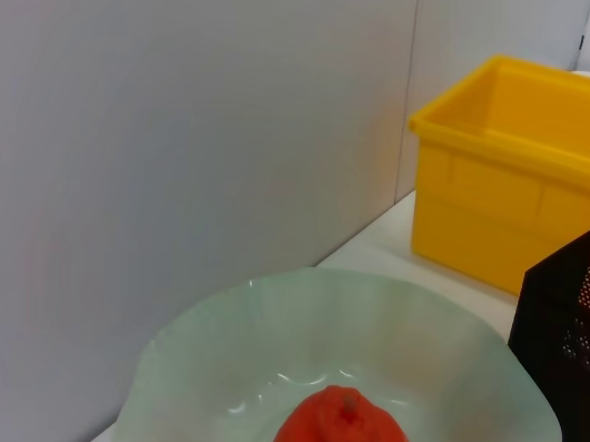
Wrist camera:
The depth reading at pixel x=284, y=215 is 46 centimetres.
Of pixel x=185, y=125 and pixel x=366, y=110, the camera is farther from pixel x=366, y=110.
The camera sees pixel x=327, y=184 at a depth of 49 centimetres.
